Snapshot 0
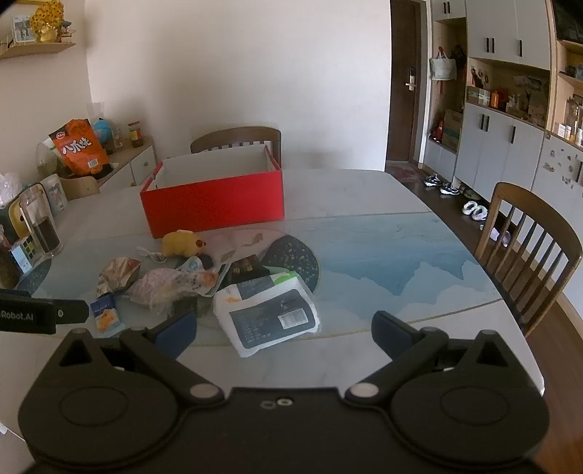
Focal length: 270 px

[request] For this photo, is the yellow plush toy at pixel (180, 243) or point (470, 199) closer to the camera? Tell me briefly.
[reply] The yellow plush toy at pixel (180, 243), it seems.
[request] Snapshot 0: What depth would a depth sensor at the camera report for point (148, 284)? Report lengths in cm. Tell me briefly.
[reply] The camera is 35.2 cm from point (148, 284).
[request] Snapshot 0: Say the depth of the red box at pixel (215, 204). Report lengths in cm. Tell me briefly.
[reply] Looks like 50.9 cm.
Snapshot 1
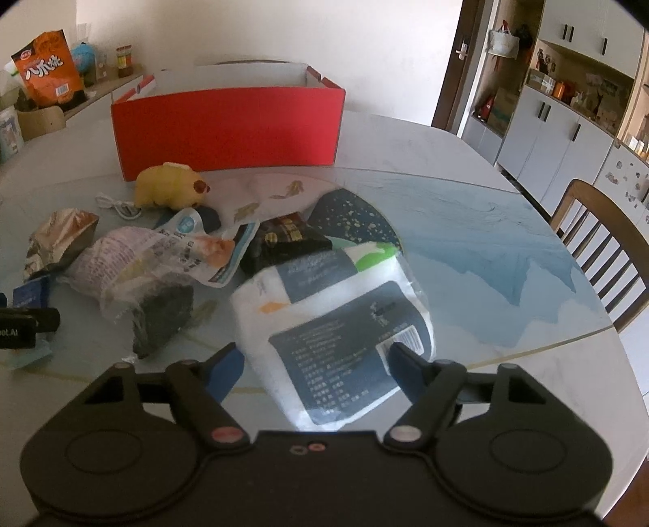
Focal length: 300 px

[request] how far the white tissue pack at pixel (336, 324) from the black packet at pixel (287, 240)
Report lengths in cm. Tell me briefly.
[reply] Somewhere around 8.9 cm.
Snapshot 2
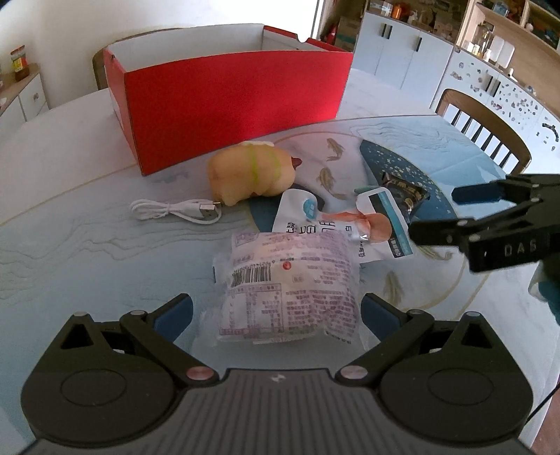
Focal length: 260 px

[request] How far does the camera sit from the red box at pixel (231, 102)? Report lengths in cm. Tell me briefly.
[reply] Close to 23.3 cm.
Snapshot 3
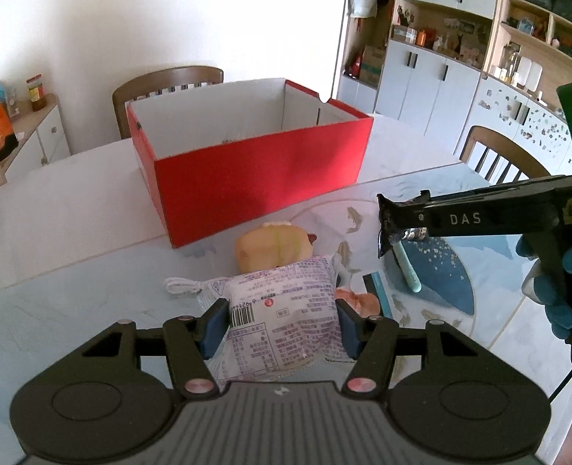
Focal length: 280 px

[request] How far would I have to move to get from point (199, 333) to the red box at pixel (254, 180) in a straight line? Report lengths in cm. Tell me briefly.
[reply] 21.2 cm
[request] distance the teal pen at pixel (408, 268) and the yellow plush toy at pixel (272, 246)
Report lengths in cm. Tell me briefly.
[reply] Best guess: 15.4 cm.
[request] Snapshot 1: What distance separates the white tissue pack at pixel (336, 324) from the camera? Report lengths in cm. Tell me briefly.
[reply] Somewhere near 16.5 cm.
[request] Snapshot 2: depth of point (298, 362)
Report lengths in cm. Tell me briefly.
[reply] 14.9 cm or so.
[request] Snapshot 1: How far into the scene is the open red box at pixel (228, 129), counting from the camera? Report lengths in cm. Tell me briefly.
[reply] I'd say 31.2 cm.
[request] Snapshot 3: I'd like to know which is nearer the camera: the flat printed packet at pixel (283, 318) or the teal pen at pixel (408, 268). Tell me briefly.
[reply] Should be the flat printed packet.
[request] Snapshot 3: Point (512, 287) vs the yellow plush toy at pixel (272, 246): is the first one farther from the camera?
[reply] Yep
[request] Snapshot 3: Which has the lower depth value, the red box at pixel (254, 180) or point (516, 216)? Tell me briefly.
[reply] Point (516, 216) is in front.
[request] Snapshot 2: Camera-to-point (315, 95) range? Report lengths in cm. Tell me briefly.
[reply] About 29.7 cm from the camera.
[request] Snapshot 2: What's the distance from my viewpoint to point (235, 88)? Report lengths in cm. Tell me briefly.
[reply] Looks like 22.2 cm.
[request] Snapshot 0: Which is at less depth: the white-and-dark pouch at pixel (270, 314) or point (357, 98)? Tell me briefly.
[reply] The white-and-dark pouch at pixel (270, 314) sits closer.
